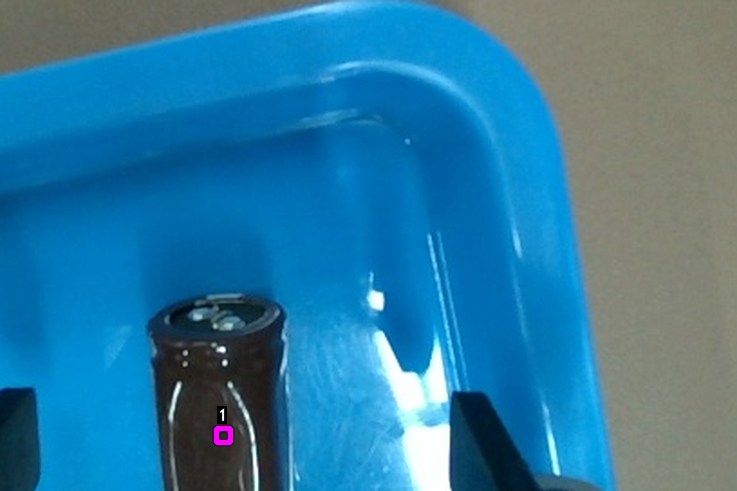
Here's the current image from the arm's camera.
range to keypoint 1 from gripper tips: 2.6 cm
